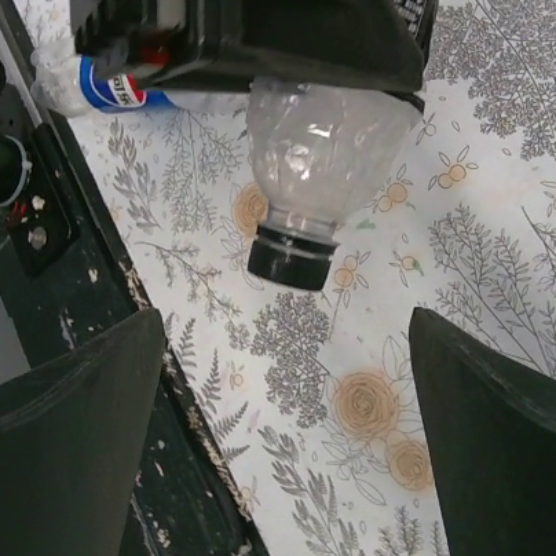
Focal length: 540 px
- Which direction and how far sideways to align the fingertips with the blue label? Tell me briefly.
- Something like 12.2 centimetres left.
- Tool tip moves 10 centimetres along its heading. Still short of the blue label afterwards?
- Yes
